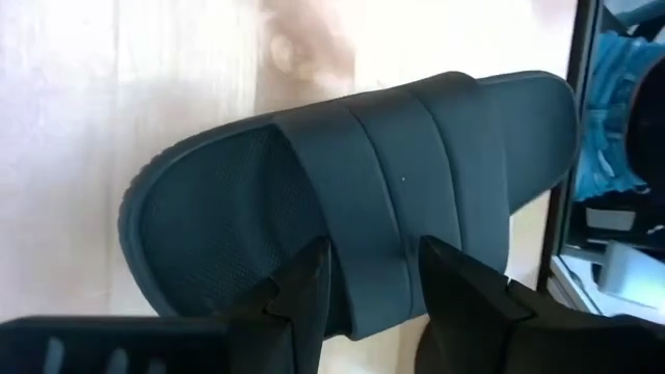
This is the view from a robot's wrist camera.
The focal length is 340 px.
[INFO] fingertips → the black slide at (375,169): 26 mm
